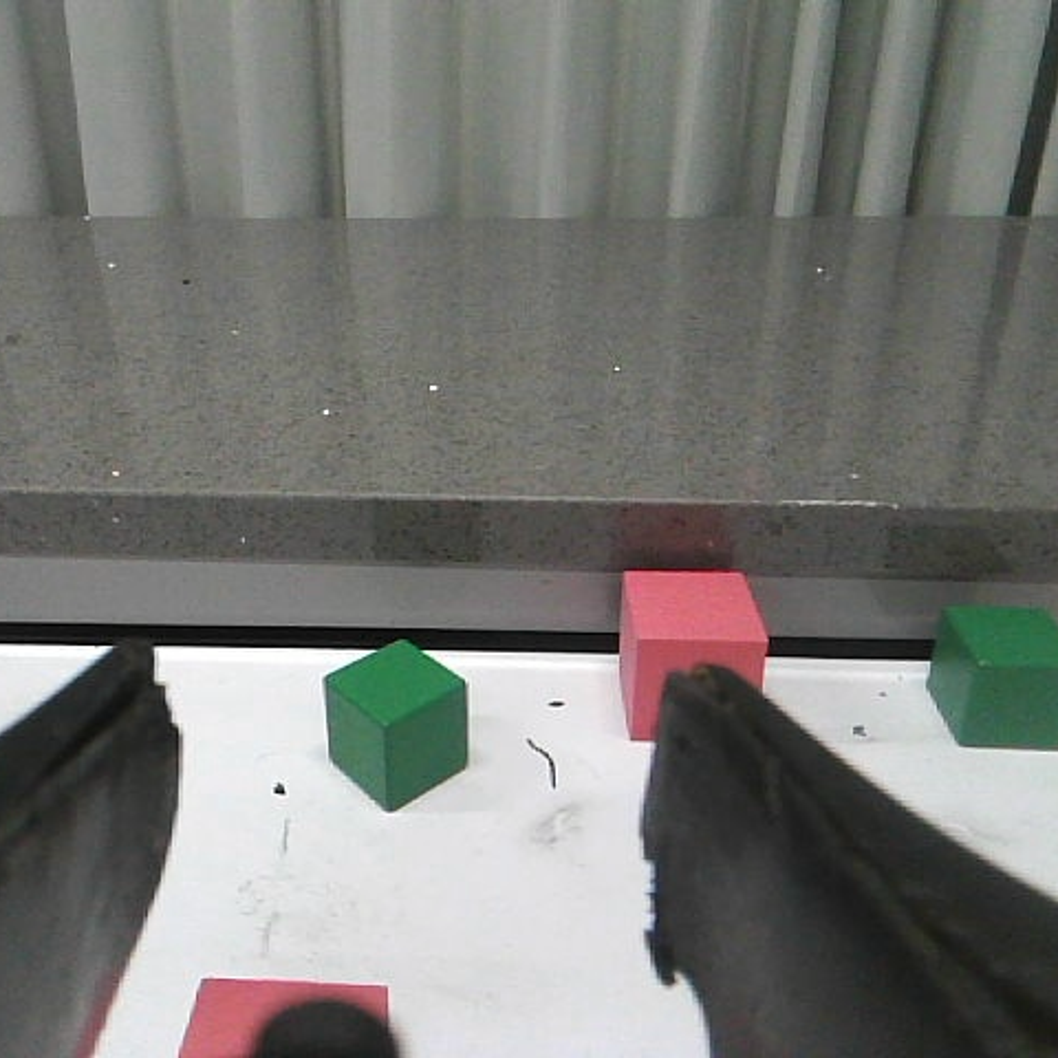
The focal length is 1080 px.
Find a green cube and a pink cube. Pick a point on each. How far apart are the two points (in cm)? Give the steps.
Green cube: at (397, 706), depth ≈ 47.4 cm
Pink cube: at (682, 618), depth ≈ 51.2 cm
Gap across the image ≈ 13.8 cm
Depth gap = 51.2 − 47.4 = 3.8 cm
Straight-line distance = √(gap across the image² + depth gap²) = √(13.8² + 3.8²) = 14.3 cm
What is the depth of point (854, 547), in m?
0.55
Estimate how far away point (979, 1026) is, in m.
0.06
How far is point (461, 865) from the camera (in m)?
0.46
